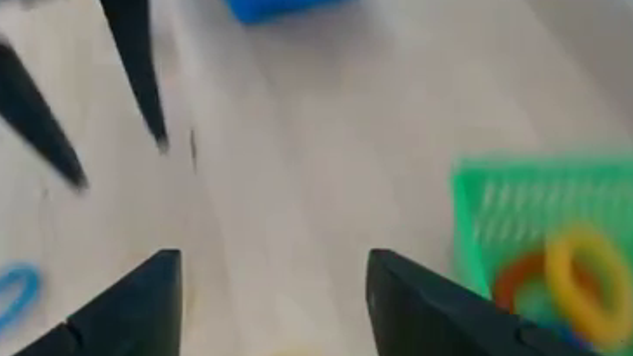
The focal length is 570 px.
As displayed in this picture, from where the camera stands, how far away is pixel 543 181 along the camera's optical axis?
26.2cm

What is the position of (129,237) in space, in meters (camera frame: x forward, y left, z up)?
(0.290, 0.099, -0.031)

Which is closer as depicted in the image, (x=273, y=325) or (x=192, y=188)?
(x=273, y=325)

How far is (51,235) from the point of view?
0.29 meters

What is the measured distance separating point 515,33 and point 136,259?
0.28m

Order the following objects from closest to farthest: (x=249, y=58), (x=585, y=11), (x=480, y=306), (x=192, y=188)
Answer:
1. (x=480, y=306)
2. (x=192, y=188)
3. (x=249, y=58)
4. (x=585, y=11)

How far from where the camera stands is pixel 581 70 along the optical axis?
0.37 metres

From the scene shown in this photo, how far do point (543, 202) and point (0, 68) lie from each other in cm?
23.5

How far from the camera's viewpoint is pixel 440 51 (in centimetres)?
37.4

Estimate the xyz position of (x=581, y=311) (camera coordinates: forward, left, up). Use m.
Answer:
(0.249, -0.106, -0.055)

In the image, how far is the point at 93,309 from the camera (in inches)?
2.87

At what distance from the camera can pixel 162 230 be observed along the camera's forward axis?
11.55 inches

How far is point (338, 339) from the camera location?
26.7cm

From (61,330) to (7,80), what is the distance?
0.16 m

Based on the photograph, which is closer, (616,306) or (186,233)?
(616,306)

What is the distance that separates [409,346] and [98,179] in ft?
0.85

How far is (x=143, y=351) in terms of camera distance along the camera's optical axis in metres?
0.07

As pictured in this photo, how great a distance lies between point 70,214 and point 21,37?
0.516 ft

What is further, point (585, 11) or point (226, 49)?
point (585, 11)

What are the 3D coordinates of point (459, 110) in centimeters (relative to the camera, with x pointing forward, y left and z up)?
(34.8, -8.2, 4.0)

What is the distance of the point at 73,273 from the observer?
10.87 inches

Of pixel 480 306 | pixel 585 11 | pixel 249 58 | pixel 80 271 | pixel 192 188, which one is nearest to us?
pixel 480 306

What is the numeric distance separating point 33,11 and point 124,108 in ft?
0.41
